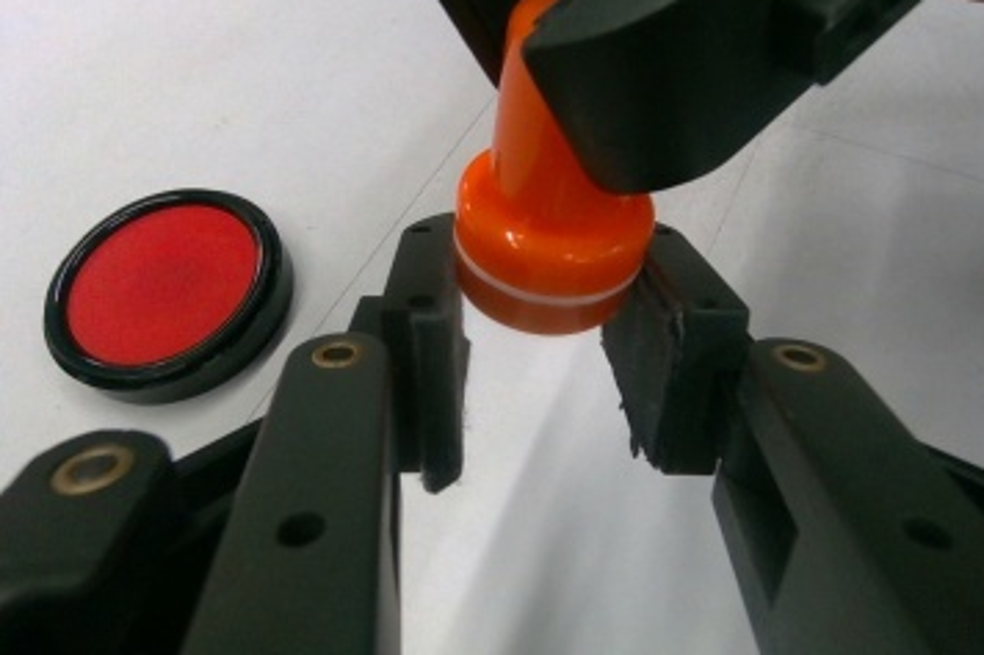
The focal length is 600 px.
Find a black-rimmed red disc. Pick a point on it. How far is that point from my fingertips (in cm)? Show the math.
Where the fingertips would meet: pixel (521, 297), depth ≈ 10.8 cm
Black-rimmed red disc: pixel (169, 286), depth ≈ 17.3 cm
Forward = object depth - fingertip depth = 17.3 - 10.8 = 6.5 cm
Right of the fingertips ≈ -9.9 cm
Down from the fingertips ≈ -0.6 cm
Total distance = √(forward² + right² + down²) = √(6.5² + (-9.9)² + (-0.6)²) = 11.9 cm
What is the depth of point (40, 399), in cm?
17.1
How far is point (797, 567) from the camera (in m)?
0.061
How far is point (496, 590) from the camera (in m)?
0.137
